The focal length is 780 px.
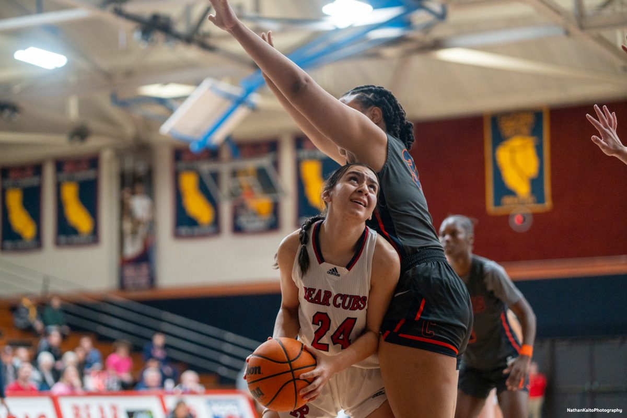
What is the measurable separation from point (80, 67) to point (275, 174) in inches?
194

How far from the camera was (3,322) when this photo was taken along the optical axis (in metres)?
18.8

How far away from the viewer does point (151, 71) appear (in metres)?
17.5

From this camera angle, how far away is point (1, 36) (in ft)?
51.5

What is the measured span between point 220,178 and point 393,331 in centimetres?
1564

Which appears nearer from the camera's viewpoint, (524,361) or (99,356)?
(524,361)

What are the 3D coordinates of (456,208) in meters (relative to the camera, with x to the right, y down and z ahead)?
(3.12, -0.02, 17.06)

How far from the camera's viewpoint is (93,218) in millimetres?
20312

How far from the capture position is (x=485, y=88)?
53.8 feet

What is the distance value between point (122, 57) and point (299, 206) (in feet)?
17.0

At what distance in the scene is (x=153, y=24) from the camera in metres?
12.2

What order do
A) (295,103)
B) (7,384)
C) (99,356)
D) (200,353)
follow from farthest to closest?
(200,353) → (99,356) → (7,384) → (295,103)

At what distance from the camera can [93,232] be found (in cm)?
2022

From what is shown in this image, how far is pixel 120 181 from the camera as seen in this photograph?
793 inches

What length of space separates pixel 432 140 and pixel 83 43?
7870 millimetres

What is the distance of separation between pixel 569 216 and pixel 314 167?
18.9 feet

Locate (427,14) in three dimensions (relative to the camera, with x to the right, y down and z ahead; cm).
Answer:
(191, -326, 1307)

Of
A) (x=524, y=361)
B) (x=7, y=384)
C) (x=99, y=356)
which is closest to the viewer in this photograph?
(x=524, y=361)

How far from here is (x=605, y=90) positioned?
1549 cm

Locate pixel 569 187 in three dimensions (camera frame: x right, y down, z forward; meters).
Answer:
(5.24, -0.44, 15.99)

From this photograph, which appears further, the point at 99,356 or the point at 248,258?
the point at 248,258

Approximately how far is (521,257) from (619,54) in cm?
608

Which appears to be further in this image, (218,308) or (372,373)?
(218,308)
